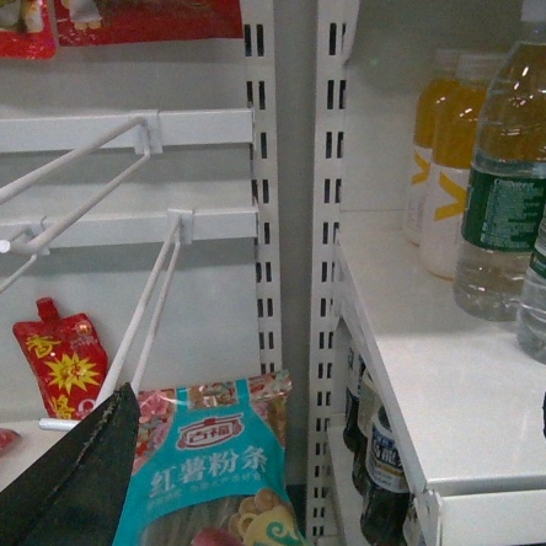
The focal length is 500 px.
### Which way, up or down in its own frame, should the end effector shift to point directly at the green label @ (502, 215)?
down

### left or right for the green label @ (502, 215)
right

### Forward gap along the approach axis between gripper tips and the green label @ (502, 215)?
0.248 m

